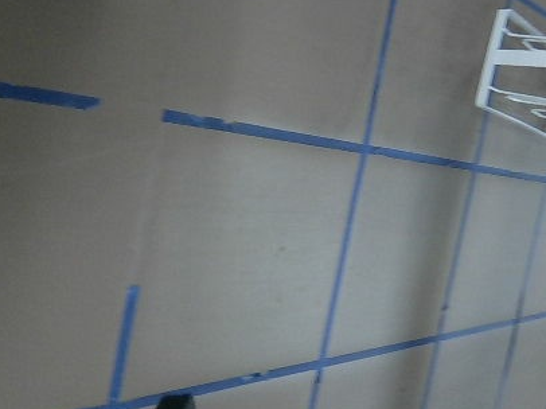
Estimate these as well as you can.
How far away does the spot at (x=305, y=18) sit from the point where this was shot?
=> 0.577 meters
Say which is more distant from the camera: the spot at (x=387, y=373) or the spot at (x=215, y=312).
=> the spot at (x=387, y=373)
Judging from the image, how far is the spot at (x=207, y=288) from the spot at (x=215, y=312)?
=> 0.027 meters
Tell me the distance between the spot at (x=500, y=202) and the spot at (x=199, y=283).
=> 0.525 meters
